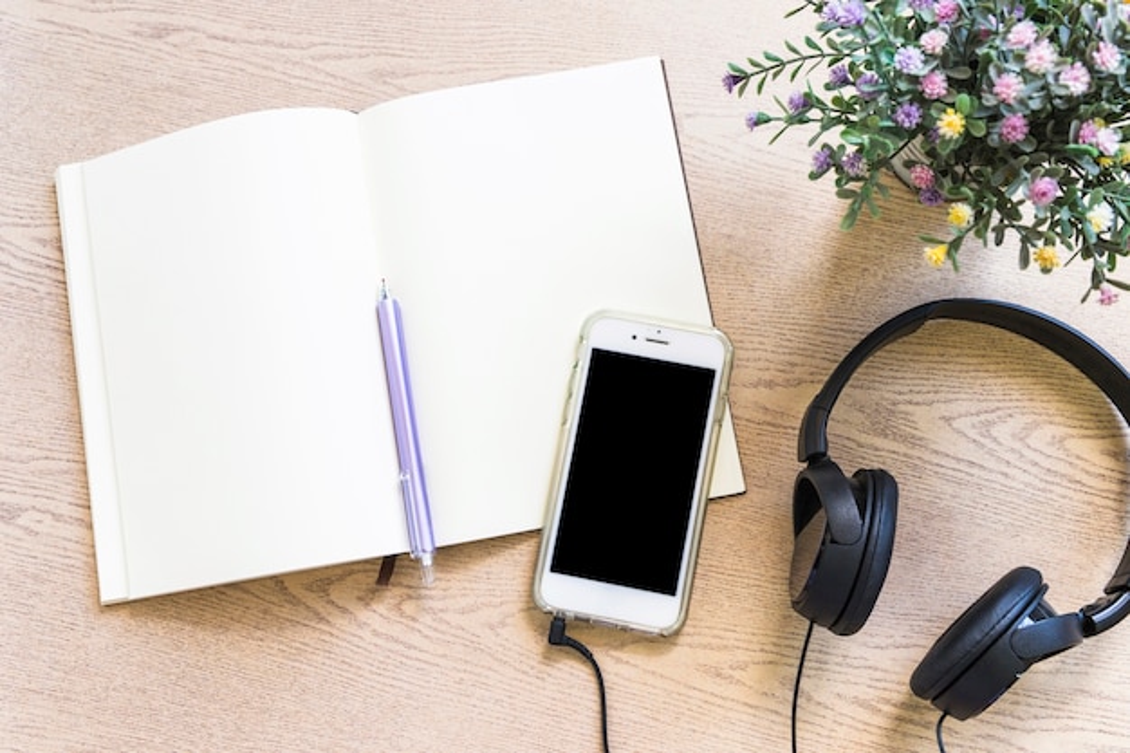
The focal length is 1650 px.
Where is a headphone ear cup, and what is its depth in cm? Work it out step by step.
Position in the image: (842, 544)
Opposite edges: (834, 632), (838, 466)
Size in pixels = √((838 - 834)² + (632 - 466)²) = 166 px
Real size ≈ 7.0 cm
Depth = focal length · real size / size in pixels = 1650 · 7.0 / 166 = 69.6 cm
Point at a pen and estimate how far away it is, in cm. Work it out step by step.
Position in the image: (407, 432)
Opposite edges: (381, 280), (428, 584)
Size in pixels = √((428 - 381)² + (584 - 280)²) = 308 px
Real size ≈ 13.8 cm
Depth = focal length · real size / size in pixels = 1650 · 13.8 / 308 = 73.9 cm
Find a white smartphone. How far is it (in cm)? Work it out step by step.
Position in the image: (632, 472)
Opposite edges: (603, 623), (661, 320)
Size in pixels = √((661 - 603)² + (623 - 320)²) = 309 px
Real size ≈ 14.1 cm
Depth = focal length · real size / size in pixels = 1650 · 14.1 / 309 = 75.3 cm
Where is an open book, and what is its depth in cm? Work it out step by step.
Position in the image: (295, 315)
Opposite edges: (89, 445), (679, 158)
Size in pixels = √((679 - 89)² + (445 - 158)²) = 656 px
Real size ≈ 30.1 cm
Depth = focal length · real size / size in pixels = 1650 · 30.1 / 656 = 75.7 cm
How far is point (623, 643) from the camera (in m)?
0.75
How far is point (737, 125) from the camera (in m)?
0.77
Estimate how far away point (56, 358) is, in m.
0.77
